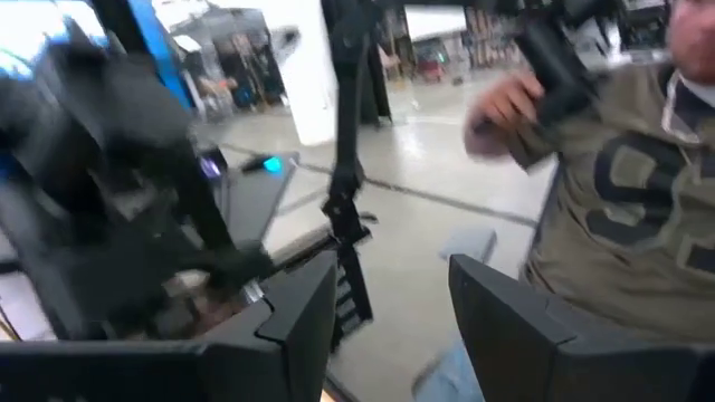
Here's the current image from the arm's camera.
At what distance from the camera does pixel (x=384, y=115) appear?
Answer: 15ft.
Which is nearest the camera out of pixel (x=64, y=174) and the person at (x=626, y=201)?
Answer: Pixel (x=64, y=174).
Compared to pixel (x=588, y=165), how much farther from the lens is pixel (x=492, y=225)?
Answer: 5ft.
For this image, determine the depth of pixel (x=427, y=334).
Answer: 5ft.
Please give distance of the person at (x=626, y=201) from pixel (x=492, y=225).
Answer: 5ft.
